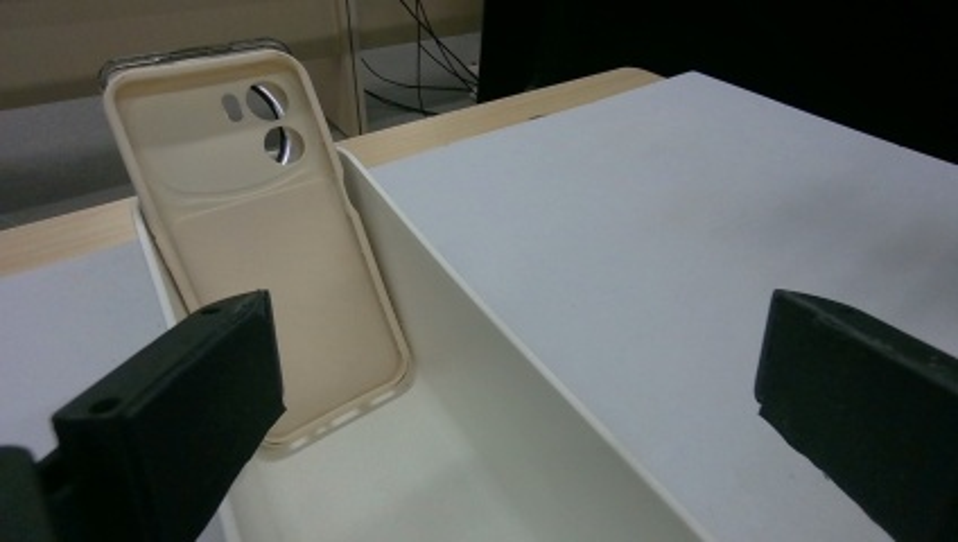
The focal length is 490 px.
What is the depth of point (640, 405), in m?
0.250
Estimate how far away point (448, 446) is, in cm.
22.8
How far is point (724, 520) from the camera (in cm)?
20.8
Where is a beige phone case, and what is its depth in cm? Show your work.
Pixel: (265, 226)
Opposite edges: (194, 58), (330, 426)
Size in pixels = sqrt((330 - 194)**2 + (426 - 58)**2) = 392 px
Physical size ~ 17.2 cm
Distance from the camera = focal length * physical size / size in pixels = 490 * 17.2 / 392 = 21.5 cm
